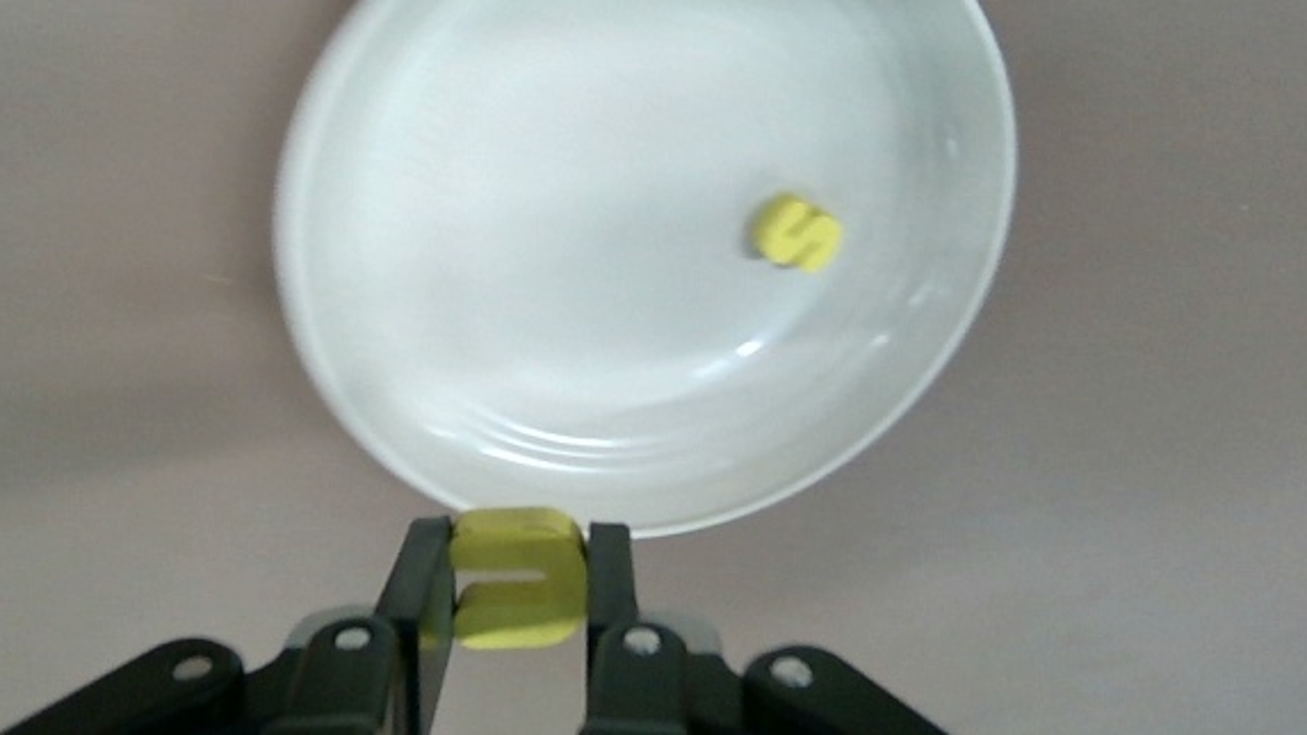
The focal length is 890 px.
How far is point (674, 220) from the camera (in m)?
0.251
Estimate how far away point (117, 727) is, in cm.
9.9
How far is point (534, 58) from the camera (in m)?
0.224
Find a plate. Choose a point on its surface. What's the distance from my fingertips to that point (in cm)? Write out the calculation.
Where the fingertips would meet: at (524, 576), depth ≈ 16.4 cm
Plate: at (655, 39), depth ≈ 22.8 cm
Forward = object depth - fingertip depth = 22.8 - 16.4 = 6.4 cm
Right of the fingertips ≈ 3.0 cm
Down from the fingertips ≈ -11.5 cm
Distance = sqrt(forward^2 + right^2 + down^2) = sqrt(6.4^2 + 3.0^2 + (-11.5)^2) = 13.5 cm
